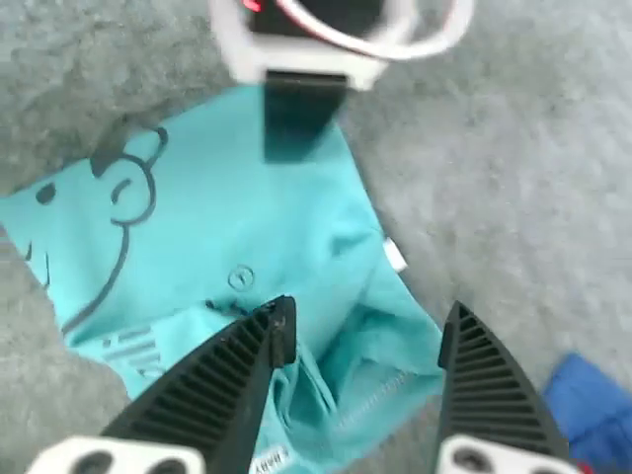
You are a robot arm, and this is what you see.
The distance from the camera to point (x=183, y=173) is 8 inches.
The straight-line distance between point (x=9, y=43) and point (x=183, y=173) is 4 inches.
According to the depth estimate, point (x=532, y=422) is 3 inches from the camera.
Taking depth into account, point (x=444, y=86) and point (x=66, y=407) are 10 inches apart.
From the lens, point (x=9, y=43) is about 7 inches away.
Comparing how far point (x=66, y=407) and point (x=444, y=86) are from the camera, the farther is point (x=444, y=86).
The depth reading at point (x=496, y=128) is 10 inches.
